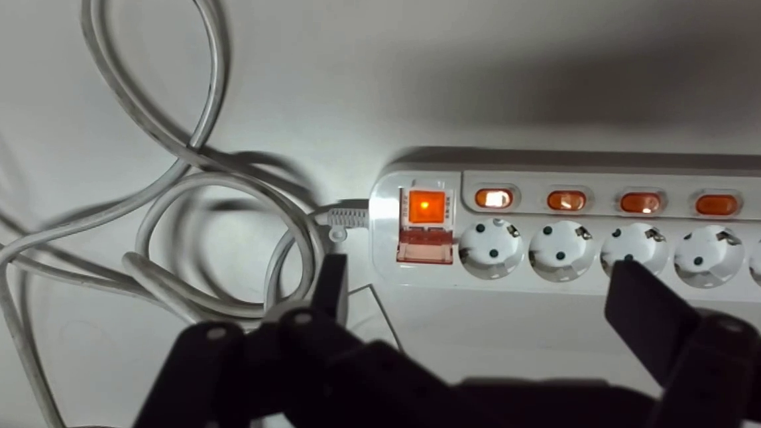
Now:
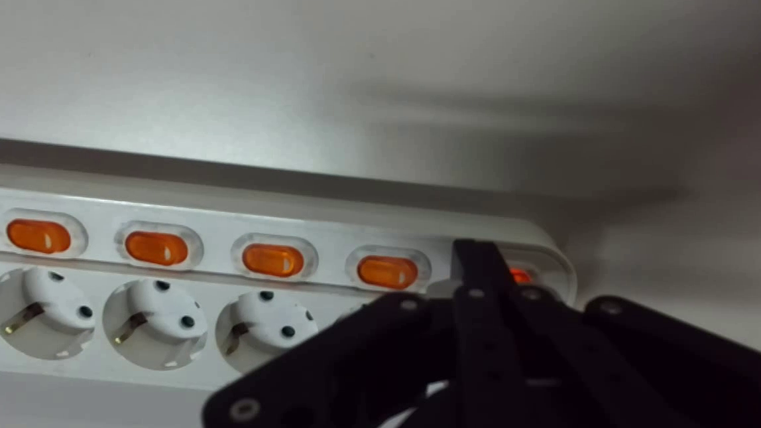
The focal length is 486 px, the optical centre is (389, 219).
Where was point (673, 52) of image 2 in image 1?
out of view
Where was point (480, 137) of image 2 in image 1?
out of view
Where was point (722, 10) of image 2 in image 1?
out of view
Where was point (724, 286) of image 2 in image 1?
out of view
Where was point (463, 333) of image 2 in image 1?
on the gripper
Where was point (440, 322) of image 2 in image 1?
on the gripper
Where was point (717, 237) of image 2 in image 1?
out of view
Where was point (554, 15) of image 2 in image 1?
out of view
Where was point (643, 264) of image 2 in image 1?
out of view
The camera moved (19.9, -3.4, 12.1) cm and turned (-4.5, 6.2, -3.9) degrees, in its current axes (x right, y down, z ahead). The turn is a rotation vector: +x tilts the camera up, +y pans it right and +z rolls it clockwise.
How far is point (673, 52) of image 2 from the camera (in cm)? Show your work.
Same point in image 1: out of view, so can't triangulate
Depth ≈ 18.7 cm
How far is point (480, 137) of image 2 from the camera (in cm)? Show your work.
Same point in image 1: out of view, so can't triangulate
Depth ≈ 19.8 cm
